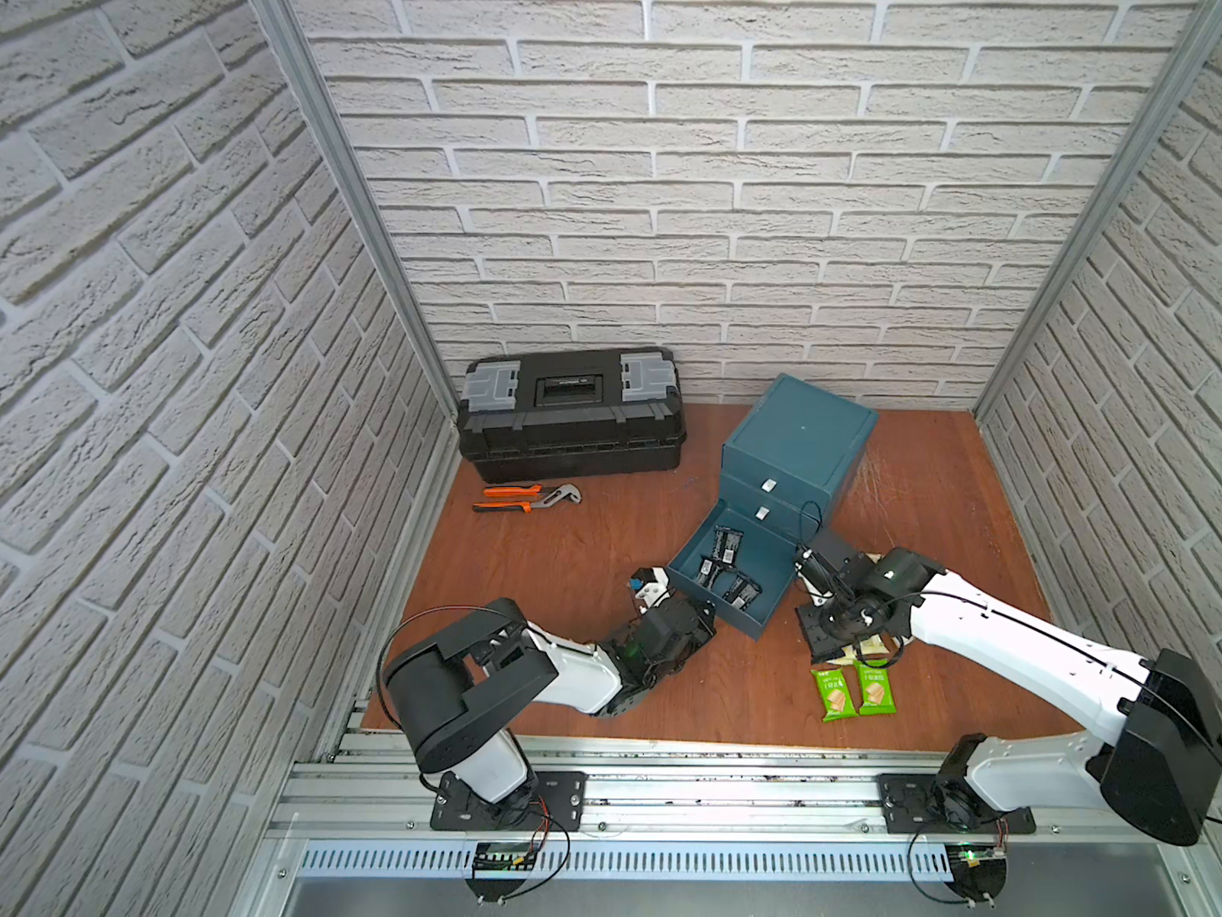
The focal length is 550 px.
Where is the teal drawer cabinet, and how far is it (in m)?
(787, 465), 0.844 m
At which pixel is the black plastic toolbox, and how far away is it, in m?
(558, 414), 0.987 m
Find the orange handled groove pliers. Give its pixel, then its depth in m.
(536, 495), 1.070 m
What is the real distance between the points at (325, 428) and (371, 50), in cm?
52.9
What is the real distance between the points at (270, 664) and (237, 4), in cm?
82.0
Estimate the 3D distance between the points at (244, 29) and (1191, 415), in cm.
131.1
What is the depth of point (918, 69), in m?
0.766
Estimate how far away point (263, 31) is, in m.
0.711
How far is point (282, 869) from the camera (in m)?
0.705
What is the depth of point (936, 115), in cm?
81.3
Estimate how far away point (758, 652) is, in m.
0.896
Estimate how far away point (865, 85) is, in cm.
78.3
